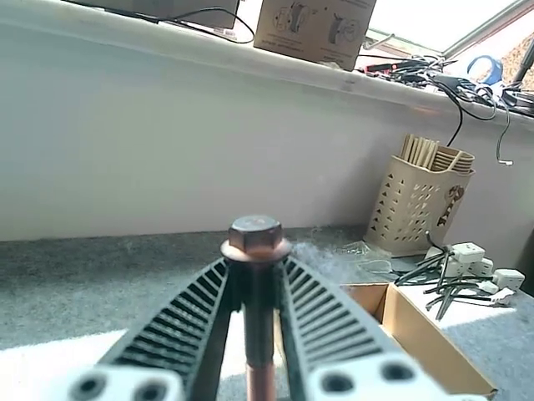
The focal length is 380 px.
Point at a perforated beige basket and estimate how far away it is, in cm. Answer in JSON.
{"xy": [420, 200], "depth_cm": 61.5}
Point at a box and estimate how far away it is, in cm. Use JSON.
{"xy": [315, 31], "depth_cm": 55.9}
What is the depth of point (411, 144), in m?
0.654
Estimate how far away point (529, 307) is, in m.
0.583
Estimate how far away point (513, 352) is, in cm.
46.2
